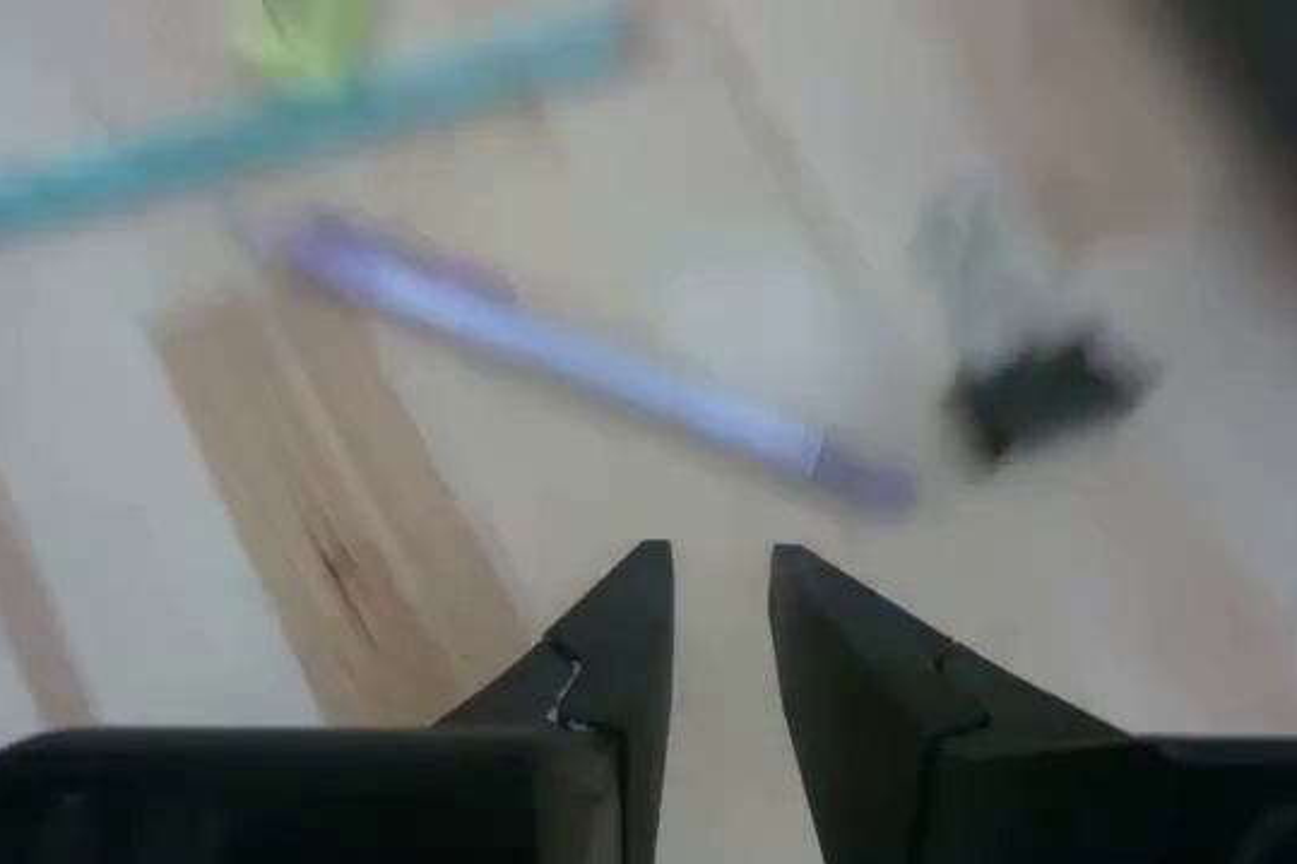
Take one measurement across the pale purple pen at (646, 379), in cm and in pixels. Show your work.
True size ≈ 13.9 cm
Endpoints: (283, 233), (912, 486)
Size in pixels = √((912 - 283)² + (486 - 233)²) = 678 px
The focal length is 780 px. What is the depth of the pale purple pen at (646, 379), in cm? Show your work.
Depth = focal length × true size / size in pixels = 780 × 13.9 / 678 = 16.0 cm
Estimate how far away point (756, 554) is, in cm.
15.7
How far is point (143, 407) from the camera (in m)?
0.150
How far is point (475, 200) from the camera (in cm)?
16.2
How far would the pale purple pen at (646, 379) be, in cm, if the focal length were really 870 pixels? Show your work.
Depth = focal length × true size / size in pixels = 870 × 13.9 / 678 = 17.8 cm
